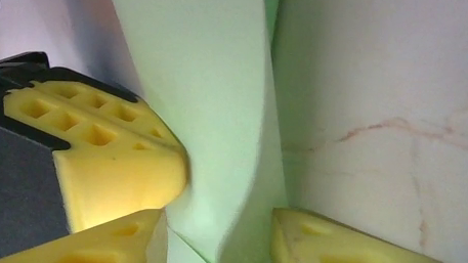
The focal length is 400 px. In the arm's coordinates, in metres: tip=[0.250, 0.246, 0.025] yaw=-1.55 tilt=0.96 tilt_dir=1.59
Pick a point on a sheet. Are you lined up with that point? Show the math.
Sheet: pixel (207, 75)
Where the gripper would land, going straight down: (238, 218)
Gap right in the image: about -0.023 m
Gap up in the image: about 0.026 m
Image right, in the arm's axes = (cos(yaw), sin(yaw)) = (cos(-1.55), sin(-1.55)) = (0.021, -1.000)
Image up, in the arm's axes = (-sin(yaw), cos(yaw)) = (1.000, 0.021)
Move = gap right * image right + gap up * image up = -0.023 * (0.021, -1.000) + 0.026 * (1.000, 0.021) = (0.026, 0.024) m
New position = tip + move = (0.250, 0.246) + (0.026, 0.024) = (0.276, 0.270) m
Length of the move = sqrt(0.026^2 + 0.024^2) = 0.035 m
Lined up (within 0.02 m)? 0.035 >= 0.02, so no
